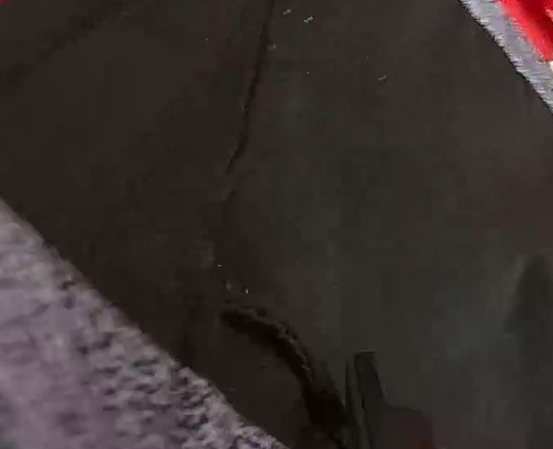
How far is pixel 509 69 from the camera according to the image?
27.6cm

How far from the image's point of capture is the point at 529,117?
278mm

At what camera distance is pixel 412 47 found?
227mm

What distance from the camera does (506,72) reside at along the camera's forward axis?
27.3 cm

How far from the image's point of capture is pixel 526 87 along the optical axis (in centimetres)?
28.4

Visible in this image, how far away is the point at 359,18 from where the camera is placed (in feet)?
0.695
